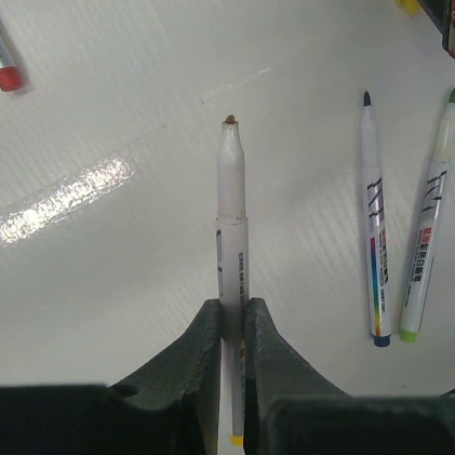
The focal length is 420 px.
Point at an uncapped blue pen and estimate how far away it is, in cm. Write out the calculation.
Position in the image: (374, 221)
Edges: (366, 91), (382, 345)
Size in pixels = √((382 − 366)² + (345 − 91)²) = 255 px
True size ≈ 13.4 cm
Distance from the camera = focal length × true size ÷ size in pixels = 420 × 13.4 ÷ 255 = 22.1 cm
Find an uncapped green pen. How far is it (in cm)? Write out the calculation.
Position in the image: (427, 221)
Edges: (407, 342), (454, 89)
Size in pixels = √((454 − 407)² + (342 − 89)²) = 257 px
True size ≈ 13.5 cm
Distance from the camera = focal length × true size ÷ size in pixels = 420 × 13.5 ÷ 257 = 22.1 cm
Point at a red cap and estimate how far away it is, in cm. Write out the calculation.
Position in the image: (5, 77)
Edges: (3, 67), (11, 91)
Size in pixels = √((11 − 3)² + (91 − 67)²) = 25 px
True size ≈ 1.0 cm
Distance from the camera = focal length × true size ÷ size in pixels = 420 × 1.0 ÷ 25 = 16.8 cm
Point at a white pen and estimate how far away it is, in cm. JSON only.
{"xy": [231, 200], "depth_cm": 12.5}
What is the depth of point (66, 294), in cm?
21.1
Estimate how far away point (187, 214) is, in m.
0.21
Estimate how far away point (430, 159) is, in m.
0.22
